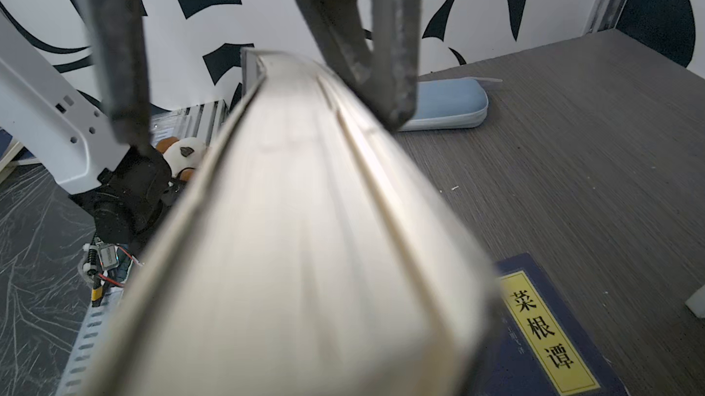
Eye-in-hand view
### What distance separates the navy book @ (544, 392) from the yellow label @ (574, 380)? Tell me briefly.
The real-world distance between the navy book @ (544, 392) and the yellow label @ (574, 380) is approximately 2.5 centimetres.

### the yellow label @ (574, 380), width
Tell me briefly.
Measured across, the yellow label @ (574, 380) comes to 3.1 centimetres.

